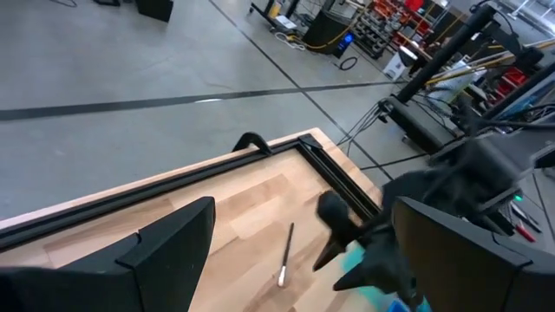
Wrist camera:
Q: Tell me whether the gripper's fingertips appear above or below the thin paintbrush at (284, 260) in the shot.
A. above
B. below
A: A. above
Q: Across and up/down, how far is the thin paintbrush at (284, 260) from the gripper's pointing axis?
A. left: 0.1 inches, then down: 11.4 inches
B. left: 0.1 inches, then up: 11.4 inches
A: A. left: 0.1 inches, then down: 11.4 inches
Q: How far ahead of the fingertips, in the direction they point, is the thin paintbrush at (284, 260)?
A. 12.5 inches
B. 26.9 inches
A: A. 12.5 inches
